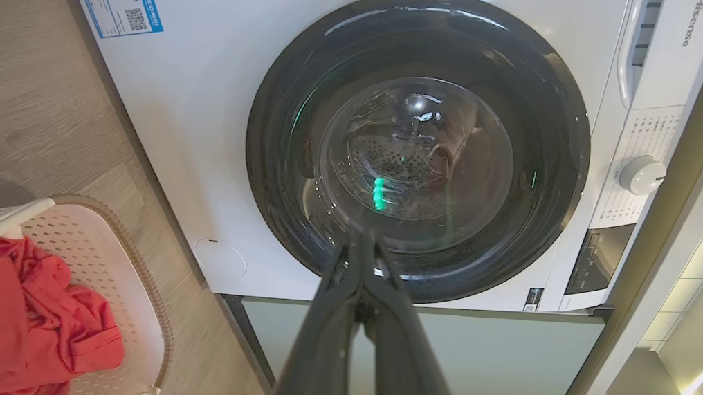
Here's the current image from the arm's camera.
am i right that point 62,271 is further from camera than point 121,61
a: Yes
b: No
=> b: No
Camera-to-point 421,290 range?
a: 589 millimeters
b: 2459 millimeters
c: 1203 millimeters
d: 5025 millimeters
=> a: 589 millimeters
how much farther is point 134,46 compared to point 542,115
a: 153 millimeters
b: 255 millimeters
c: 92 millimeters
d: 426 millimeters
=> c: 92 millimeters
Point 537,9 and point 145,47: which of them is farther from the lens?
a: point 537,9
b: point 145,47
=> b: point 145,47
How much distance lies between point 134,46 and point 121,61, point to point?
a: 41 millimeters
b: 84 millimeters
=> a: 41 millimeters
